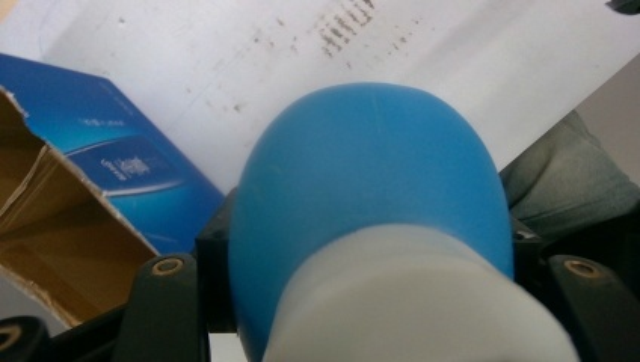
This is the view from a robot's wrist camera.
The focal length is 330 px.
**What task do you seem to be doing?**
I seem to be grasping a blue and white bottle-like object over a white surface.

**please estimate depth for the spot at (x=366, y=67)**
~35.6 cm

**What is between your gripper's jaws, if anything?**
A rounded blue object with a white top

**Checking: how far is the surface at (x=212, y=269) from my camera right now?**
~9.0 cm

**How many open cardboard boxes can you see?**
One

